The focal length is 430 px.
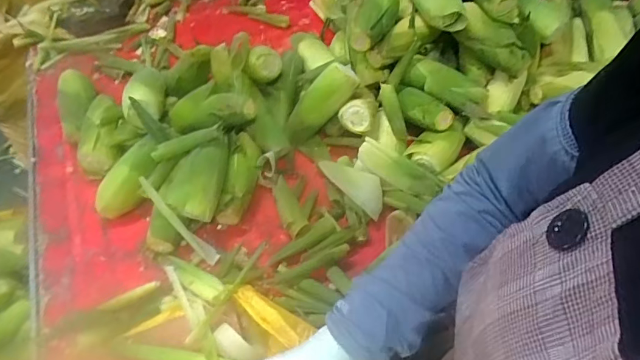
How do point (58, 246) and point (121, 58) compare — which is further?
point (121, 58)

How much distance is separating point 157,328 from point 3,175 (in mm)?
1733

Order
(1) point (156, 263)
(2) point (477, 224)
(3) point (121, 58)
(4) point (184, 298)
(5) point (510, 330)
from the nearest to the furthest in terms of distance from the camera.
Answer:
(5) point (510, 330) < (2) point (477, 224) < (4) point (184, 298) < (1) point (156, 263) < (3) point (121, 58)

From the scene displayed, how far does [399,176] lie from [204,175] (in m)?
0.344

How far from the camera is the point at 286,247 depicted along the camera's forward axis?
2.398ft

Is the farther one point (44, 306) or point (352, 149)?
point (352, 149)

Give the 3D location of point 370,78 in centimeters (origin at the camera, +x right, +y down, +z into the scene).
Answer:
(10.7, -21.7, 91.9)

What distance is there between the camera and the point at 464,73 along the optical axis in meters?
0.899

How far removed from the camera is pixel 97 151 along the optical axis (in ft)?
2.769

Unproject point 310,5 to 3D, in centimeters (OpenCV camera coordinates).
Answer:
(-2.6, -48.2, 118.9)

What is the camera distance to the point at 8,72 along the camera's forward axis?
1258 mm

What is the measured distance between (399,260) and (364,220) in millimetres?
381

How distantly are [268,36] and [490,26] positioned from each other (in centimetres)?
56.5

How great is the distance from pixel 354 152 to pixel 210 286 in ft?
1.310

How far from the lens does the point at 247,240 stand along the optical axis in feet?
2.527

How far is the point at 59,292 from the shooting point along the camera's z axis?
689 mm

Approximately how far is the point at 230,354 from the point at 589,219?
1.608 ft

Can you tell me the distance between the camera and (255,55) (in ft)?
2.687

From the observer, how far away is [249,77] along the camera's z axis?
0.838m

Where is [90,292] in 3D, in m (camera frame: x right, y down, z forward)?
(-0.370, 0.181, 0.694)

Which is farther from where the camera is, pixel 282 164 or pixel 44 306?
pixel 282 164

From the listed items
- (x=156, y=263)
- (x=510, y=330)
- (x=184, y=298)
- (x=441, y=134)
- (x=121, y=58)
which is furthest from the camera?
(x=121, y=58)

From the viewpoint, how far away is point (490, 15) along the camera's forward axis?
81.5 centimetres
